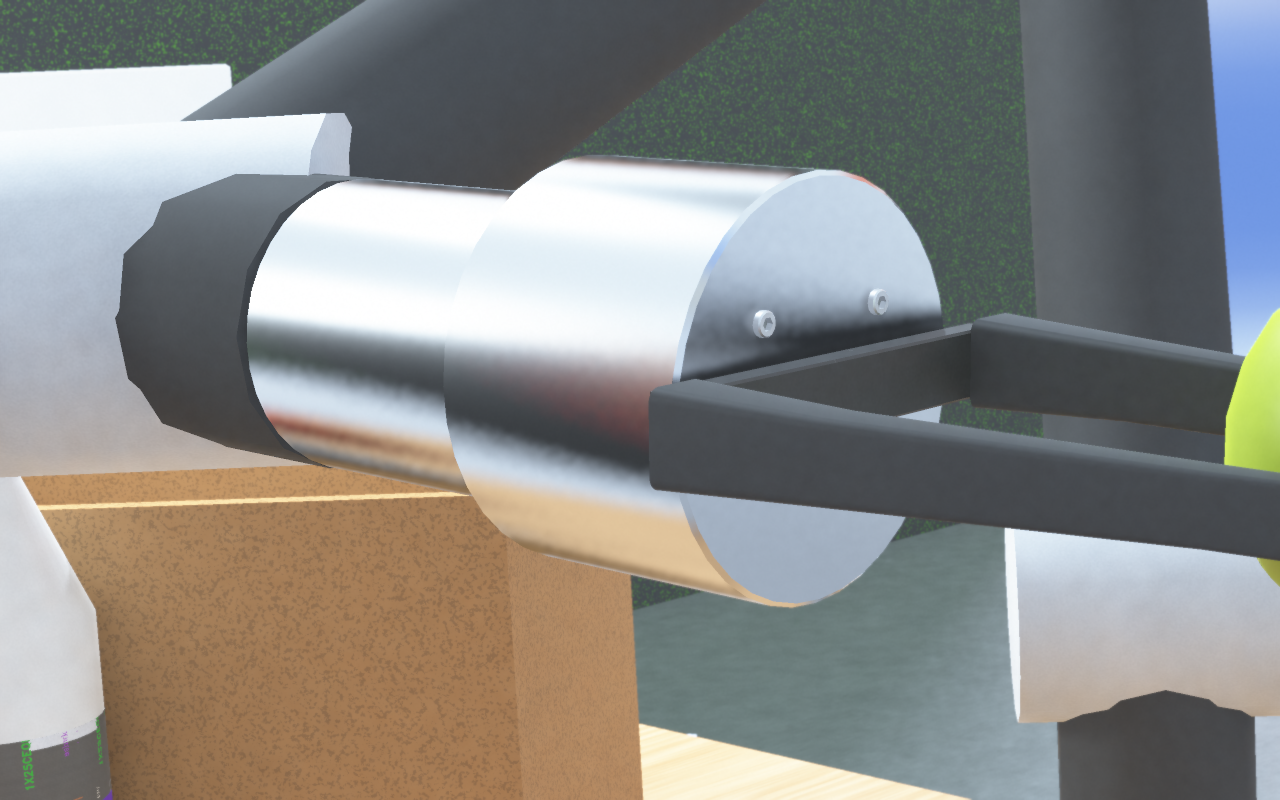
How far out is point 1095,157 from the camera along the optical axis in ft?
2.622

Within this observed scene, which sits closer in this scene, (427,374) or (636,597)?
(427,374)

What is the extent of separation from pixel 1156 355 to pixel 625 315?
9.9 cm

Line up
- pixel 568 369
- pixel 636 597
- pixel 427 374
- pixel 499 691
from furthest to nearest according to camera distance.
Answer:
pixel 636 597
pixel 499 691
pixel 427 374
pixel 568 369

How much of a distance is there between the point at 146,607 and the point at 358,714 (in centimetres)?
8.9

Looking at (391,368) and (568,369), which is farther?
(391,368)

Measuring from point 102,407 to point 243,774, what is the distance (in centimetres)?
38.2

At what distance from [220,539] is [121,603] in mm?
47

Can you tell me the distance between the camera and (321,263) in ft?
1.626

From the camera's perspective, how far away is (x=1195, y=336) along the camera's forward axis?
0.786 m

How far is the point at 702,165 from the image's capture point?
0.453m

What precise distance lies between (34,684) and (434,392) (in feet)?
1.377

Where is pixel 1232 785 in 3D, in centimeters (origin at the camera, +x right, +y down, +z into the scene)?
(19.3, 12.5, 78.0)

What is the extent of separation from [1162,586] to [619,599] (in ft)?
1.397

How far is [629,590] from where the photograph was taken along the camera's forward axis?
117.6 centimetres

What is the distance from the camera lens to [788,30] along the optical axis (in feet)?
17.332

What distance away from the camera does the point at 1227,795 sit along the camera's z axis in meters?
0.779

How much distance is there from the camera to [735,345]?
42.6 centimetres

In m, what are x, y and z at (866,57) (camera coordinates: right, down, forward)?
(0.517, -0.781, 5.469)

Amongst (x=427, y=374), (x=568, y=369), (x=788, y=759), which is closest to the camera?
(x=568, y=369)

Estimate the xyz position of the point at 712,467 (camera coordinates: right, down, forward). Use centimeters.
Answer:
(1.2, 1.1, 39.5)

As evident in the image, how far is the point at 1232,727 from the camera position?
778mm
